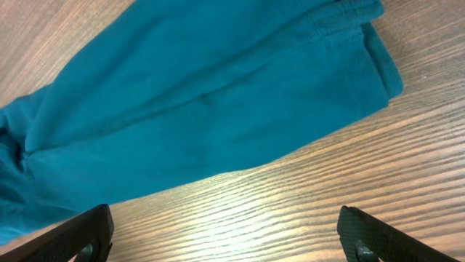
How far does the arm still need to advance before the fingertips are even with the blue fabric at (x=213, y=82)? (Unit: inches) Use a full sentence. Along where the gripper points, the separation between its tips and the blue fabric at (x=213, y=82) is 6.2 inches.
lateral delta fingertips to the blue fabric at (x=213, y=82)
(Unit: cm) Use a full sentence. The lateral shift required before the jaws line up with the blue fabric at (x=213, y=82) is 1.7 centimeters to the left.
